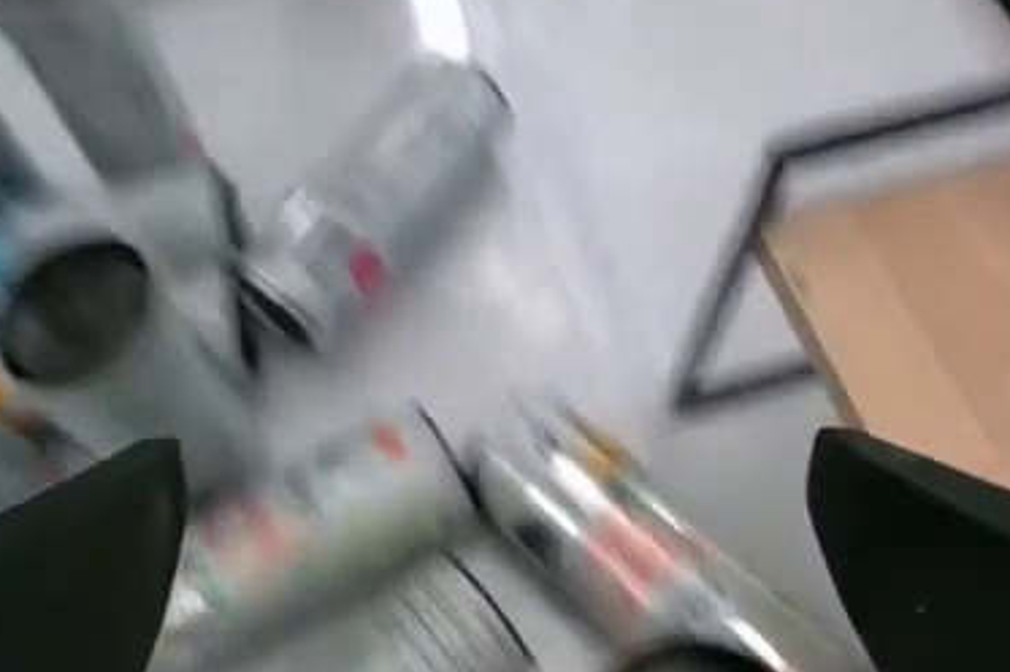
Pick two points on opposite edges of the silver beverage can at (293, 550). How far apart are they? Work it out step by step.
Real size ≈ 5.4 cm
Endpoints: (258, 483), (324, 610)
Apparent size = sqrt((324 - 258)^2 + (610 - 483)^2) = 143 px
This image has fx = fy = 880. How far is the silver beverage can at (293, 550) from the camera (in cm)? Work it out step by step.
Depth = focal length * real size / apparent size = 880 * 5.4 / 143 = 33.2 cm
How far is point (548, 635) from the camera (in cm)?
36.1
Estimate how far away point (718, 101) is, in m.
0.48
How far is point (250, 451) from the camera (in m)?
0.37
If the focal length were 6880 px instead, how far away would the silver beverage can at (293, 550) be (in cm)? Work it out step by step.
Depth = focal length * real size / apparent size = 6880 * 5.4 / 143 = 259.8 cm
